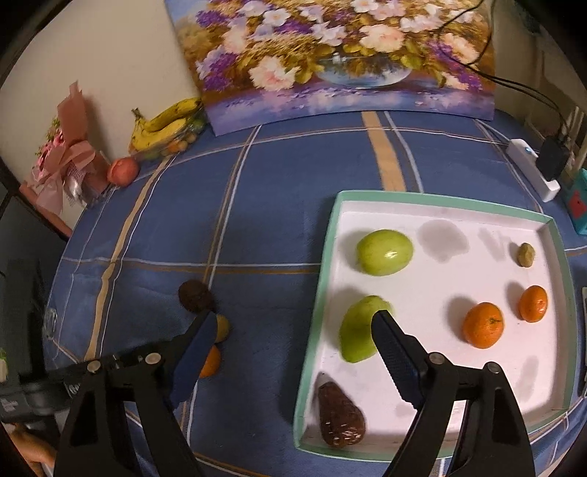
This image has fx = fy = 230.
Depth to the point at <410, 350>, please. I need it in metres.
0.072 metres from the camera.
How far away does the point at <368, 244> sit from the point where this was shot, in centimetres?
Approximately 17.0 centimetres.
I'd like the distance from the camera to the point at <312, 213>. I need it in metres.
It's roughly 0.241 metres from the lens.
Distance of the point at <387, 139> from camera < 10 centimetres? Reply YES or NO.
NO.
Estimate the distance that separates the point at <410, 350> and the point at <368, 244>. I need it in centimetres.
Roughly 10.7 centimetres.
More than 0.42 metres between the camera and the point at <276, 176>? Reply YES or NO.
NO.
